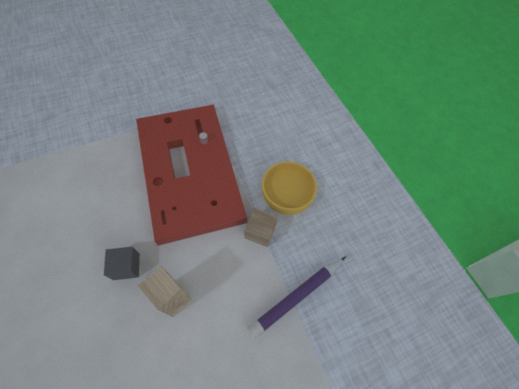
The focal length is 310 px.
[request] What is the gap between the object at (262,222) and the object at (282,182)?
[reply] 1.7 cm
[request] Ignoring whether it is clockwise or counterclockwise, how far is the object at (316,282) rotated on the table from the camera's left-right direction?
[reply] 37°
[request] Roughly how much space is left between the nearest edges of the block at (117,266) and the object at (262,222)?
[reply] 13.1 cm
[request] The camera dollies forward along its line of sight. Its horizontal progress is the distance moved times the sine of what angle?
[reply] 27°
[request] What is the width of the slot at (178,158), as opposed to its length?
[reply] 2.2 cm
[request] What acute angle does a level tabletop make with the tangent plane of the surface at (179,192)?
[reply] 0°
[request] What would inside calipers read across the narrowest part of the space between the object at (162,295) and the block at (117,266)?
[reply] 3.3 cm
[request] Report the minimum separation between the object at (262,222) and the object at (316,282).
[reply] 6.1 cm
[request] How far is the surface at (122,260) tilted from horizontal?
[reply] 0°
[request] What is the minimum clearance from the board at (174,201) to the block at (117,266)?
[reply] 2.3 cm
